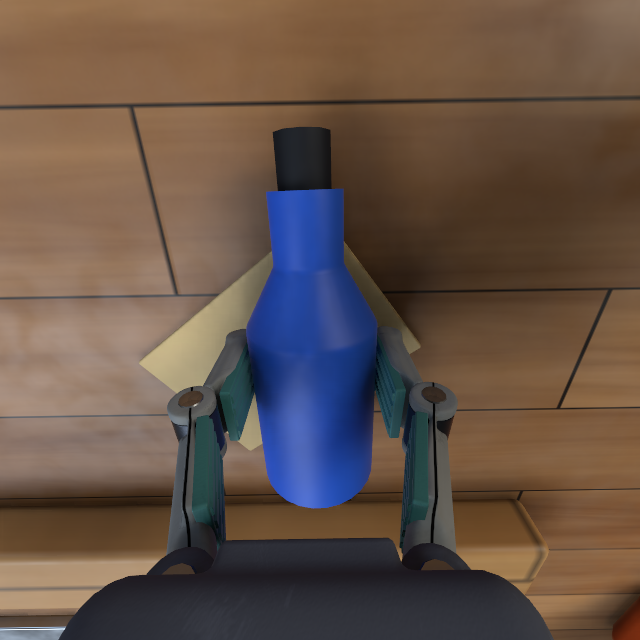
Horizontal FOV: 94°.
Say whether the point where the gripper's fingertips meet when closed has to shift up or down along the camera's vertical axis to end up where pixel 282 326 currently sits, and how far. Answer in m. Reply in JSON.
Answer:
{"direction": "up", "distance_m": 0.018}

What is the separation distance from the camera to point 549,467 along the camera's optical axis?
0.698 feet

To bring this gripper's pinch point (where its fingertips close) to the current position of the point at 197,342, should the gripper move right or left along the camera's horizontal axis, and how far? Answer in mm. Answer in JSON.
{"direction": "left", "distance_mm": 63}

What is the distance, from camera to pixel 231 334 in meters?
0.14

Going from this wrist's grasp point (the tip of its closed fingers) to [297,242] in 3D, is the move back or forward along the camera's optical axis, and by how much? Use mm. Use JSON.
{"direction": "back", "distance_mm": 32}

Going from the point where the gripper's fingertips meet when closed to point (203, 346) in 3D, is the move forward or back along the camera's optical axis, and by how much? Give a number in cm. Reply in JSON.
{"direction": "forward", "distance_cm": 2.7}

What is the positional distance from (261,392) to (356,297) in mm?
54

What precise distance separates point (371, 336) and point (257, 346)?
4.3cm

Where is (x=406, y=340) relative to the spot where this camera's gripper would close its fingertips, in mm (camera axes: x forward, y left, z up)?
(26, -49, 9)

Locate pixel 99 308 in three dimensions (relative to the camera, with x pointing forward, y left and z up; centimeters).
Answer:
(15.6, 11.5, 0.6)

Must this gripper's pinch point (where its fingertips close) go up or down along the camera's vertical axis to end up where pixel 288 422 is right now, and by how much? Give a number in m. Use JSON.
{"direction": "down", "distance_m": 0.020}

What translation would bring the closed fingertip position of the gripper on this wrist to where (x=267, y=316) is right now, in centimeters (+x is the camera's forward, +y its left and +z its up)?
(-2.4, 1.7, 2.1)

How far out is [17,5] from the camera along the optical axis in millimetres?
105

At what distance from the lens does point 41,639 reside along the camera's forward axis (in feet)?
1.00

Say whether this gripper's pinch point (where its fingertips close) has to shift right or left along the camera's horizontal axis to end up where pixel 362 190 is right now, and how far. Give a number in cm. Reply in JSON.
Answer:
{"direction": "right", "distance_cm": 2.1}

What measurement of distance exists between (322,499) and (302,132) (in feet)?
0.47

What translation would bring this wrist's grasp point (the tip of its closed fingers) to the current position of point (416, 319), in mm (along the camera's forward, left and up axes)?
(25, -54, 20)

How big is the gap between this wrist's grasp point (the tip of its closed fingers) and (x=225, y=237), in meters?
0.07

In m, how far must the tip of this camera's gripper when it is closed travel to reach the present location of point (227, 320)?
0.05

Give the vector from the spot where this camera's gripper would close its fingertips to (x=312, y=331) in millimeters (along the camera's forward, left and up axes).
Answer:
(-30, 0, 16)
